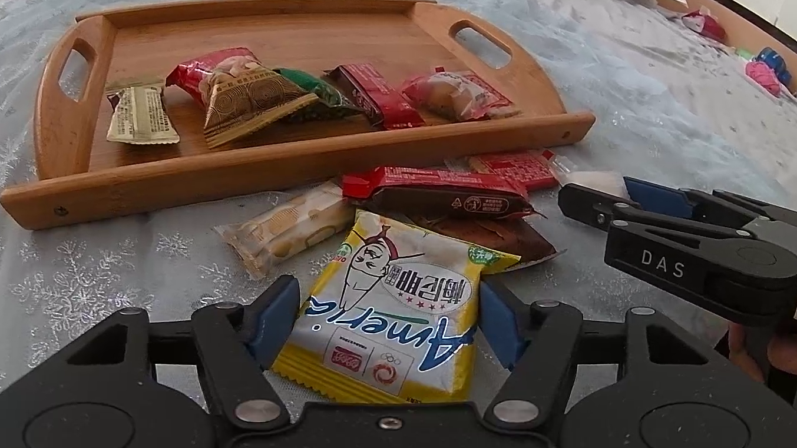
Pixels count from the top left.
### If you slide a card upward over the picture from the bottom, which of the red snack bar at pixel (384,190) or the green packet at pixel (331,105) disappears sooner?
the red snack bar

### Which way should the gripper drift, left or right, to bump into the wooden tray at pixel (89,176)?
left

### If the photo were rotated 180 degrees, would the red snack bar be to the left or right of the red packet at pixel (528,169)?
right

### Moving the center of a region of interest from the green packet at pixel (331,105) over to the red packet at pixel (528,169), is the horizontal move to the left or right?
right

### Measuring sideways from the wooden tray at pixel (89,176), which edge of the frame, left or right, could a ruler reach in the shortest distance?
left

